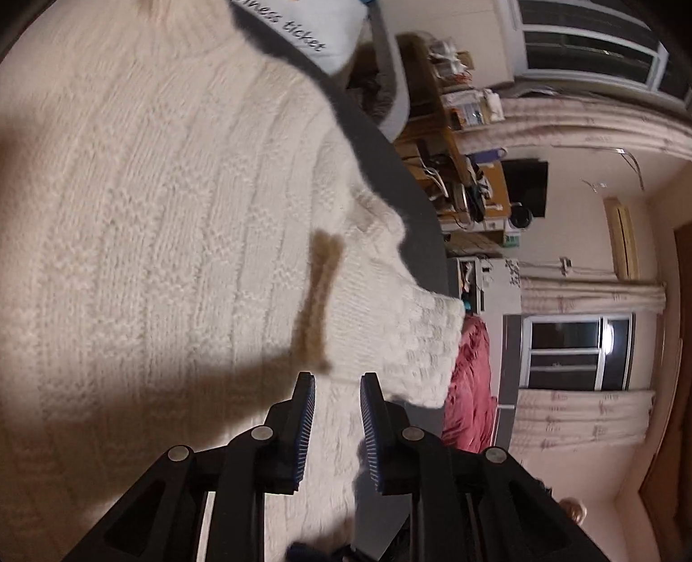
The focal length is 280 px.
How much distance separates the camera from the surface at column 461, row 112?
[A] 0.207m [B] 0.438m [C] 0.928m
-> C
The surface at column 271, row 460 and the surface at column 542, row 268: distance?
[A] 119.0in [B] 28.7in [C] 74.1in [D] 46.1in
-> A
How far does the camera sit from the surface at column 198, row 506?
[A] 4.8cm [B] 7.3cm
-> A
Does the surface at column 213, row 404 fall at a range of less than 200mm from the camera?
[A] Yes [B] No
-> A
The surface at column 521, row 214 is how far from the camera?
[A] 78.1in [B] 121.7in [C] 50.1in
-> A
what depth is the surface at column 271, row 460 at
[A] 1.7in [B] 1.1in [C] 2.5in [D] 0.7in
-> C
